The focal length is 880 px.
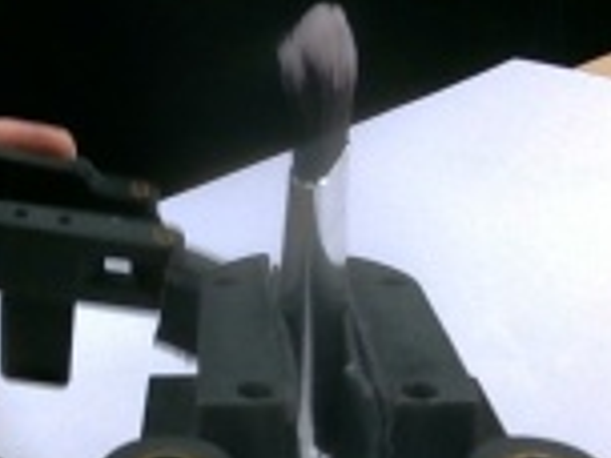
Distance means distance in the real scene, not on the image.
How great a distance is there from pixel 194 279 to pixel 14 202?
4.7 centimetres

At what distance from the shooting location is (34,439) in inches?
13.59

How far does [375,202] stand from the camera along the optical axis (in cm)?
47.4

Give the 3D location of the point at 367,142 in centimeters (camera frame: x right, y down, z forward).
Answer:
(3.7, -5.3, 55.0)

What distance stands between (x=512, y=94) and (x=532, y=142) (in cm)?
7.8

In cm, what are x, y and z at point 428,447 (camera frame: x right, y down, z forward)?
(1.0, 1.9, 7.5)

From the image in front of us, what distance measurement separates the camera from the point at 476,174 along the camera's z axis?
47.9cm

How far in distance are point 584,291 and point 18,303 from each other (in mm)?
245

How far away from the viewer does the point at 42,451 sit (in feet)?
1.11

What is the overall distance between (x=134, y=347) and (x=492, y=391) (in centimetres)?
16.1

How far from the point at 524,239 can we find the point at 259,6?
62.8cm

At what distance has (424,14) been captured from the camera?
108.3 cm

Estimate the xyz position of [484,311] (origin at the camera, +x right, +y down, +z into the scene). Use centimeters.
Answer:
(7.3, 3.5, 36.9)

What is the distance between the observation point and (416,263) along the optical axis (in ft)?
1.35

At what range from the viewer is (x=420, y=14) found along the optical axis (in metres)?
1.08

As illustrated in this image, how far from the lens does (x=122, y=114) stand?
0.93 m

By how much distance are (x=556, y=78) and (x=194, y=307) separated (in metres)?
0.44

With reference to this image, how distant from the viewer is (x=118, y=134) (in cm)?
93.7
